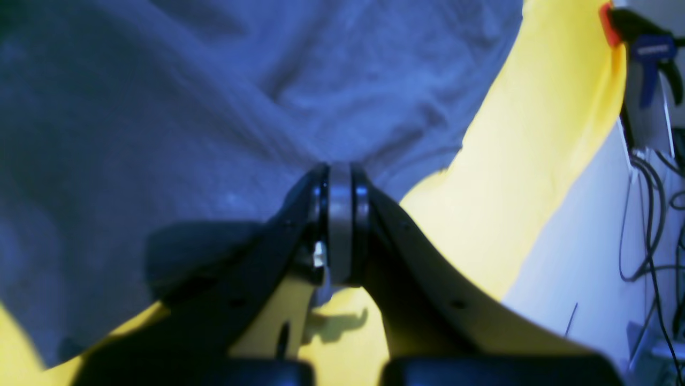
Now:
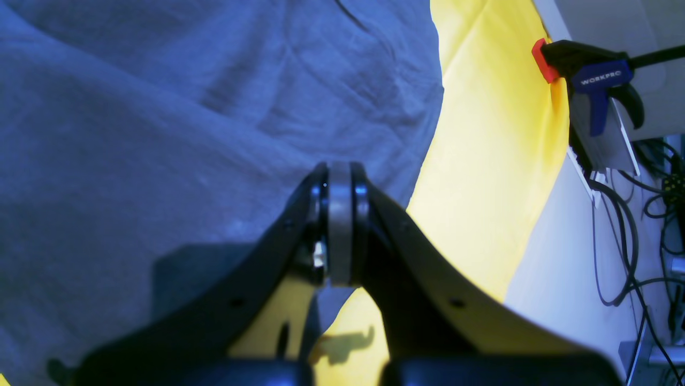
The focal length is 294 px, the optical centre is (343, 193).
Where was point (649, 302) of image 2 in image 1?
[661, 288]
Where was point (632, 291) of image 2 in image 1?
[648, 274]
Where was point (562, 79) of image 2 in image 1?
[622, 44]
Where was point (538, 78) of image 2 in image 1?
[601, 40]
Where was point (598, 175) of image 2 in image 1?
[638, 152]
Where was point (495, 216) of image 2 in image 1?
[541, 160]
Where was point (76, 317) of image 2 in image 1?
[222, 135]
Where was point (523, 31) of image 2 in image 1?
out of view
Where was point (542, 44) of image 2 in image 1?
[607, 7]
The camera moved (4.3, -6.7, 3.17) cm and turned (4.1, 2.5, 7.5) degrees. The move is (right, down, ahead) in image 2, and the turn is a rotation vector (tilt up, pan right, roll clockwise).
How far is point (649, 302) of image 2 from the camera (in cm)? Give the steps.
Match in image 1: (661, 288)
Lens distortion: too large to triangulate
Depth ≈ 62.3 cm
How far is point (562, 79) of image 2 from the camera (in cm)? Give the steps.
Match in image 1: (622, 44)
Lens distortion: small
Without the rotation = (622, 44) rotated by (-4.1, -2.5, -7.5) degrees = (571, 43)
Shift in y = 43 - 79 = -36 px
Pixels from centre = 43 - 193 = -150 px
Depth = (focal length * move down - pixels from centre * move ahead) / shift = (294 * (-6.7) - (-150) * 3.17) / (-36) = (-1969.8 - (-475.5)) / (-36) = -1494.3 / (-36) = 41.5 cm
